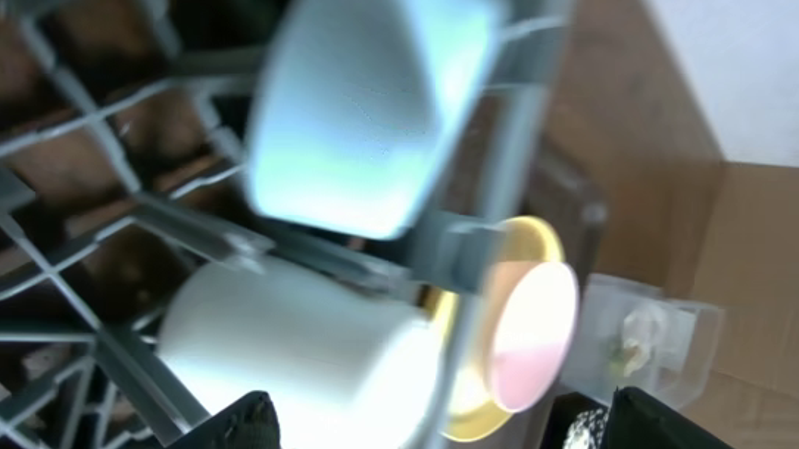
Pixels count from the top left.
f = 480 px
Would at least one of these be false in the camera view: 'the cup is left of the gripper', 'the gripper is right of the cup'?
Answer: no
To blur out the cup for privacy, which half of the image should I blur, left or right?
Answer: left
